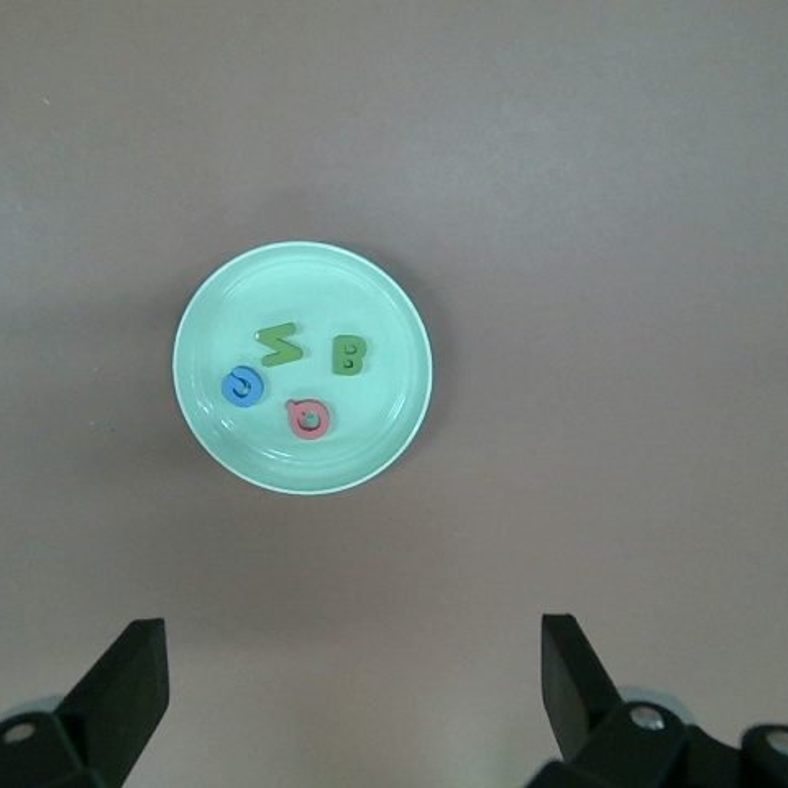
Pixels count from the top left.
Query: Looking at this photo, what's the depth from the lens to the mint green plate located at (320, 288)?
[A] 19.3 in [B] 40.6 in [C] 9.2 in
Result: [A] 19.3 in
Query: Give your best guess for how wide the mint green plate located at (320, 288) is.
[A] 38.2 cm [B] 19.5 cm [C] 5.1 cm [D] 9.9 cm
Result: [B] 19.5 cm
